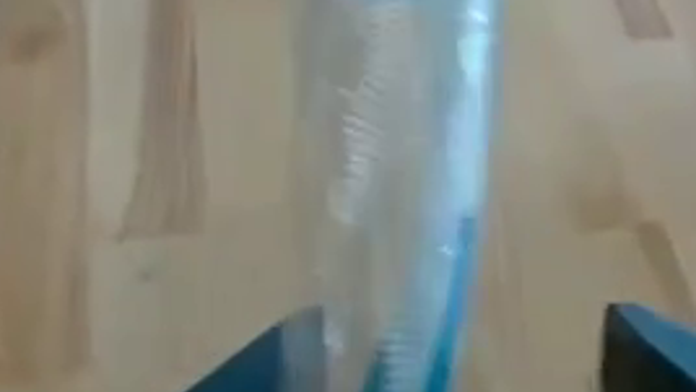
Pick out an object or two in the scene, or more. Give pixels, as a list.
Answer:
- wrapped toothbrush (401,188)

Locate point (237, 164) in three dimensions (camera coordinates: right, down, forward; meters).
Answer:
(-0.041, -0.012, 0.326)

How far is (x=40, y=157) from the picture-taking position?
32.1 centimetres

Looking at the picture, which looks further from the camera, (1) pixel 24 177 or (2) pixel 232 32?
(2) pixel 232 32

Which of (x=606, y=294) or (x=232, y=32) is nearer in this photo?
(x=606, y=294)

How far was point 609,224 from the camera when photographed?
322 millimetres

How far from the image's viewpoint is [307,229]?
1.024 ft

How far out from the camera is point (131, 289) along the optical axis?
295mm

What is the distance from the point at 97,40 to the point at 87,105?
0.034 meters

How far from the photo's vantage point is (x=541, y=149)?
13.36 inches

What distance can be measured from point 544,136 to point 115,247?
172 mm

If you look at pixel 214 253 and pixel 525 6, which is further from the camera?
pixel 525 6

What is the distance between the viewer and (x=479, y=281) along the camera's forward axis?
30.5 centimetres

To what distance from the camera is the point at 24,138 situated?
325 millimetres

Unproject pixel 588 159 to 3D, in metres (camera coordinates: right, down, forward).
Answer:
(0.098, -0.015, 0.338)

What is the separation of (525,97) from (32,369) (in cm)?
21.5

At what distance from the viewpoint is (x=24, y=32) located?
1.160ft

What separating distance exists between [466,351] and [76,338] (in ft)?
0.426
